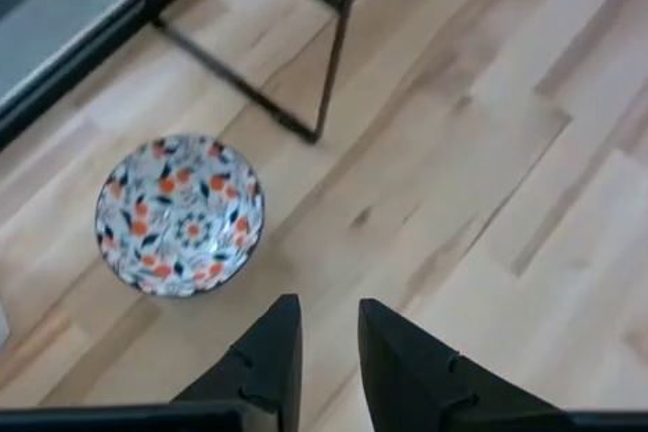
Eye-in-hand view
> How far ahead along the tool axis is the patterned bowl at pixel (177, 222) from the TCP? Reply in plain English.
The fingertips would come level with the patterned bowl at pixel (177, 222) after a forward move of 0.251 m.
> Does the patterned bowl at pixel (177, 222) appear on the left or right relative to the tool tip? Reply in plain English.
To bring the tool in line with the patterned bowl at pixel (177, 222), nudge it left.
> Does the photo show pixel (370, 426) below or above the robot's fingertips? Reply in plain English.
In the photo, pixel (370, 426) is below the robot's fingertips.
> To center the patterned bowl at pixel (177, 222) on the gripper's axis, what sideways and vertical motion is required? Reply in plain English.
To line the gripper up with the patterned bowl at pixel (177, 222) in its own frame, it should move 0.106 m left and 0.057 m down.
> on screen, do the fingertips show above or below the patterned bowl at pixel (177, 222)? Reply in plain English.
In the image, the fingertips are below the patterned bowl at pixel (177, 222).
